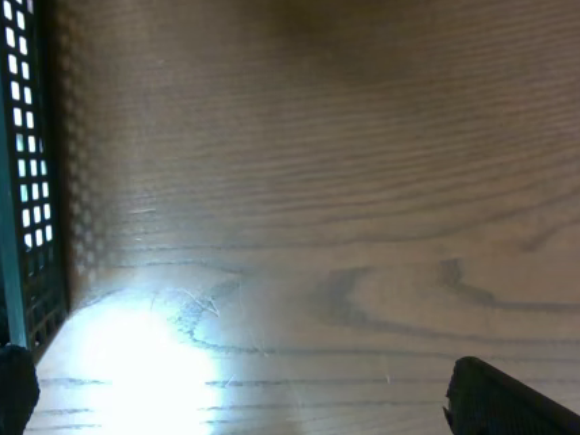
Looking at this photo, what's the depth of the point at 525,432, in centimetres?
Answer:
Maybe 7.5 cm.
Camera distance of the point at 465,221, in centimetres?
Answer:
That's 28.8 cm.
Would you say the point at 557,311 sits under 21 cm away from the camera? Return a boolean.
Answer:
false
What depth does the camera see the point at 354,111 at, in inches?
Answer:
That's 10.7 in.
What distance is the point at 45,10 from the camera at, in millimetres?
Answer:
The point at 45,10 sits about 243 mm away.
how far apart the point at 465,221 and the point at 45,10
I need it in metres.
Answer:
About 0.284 m apart.
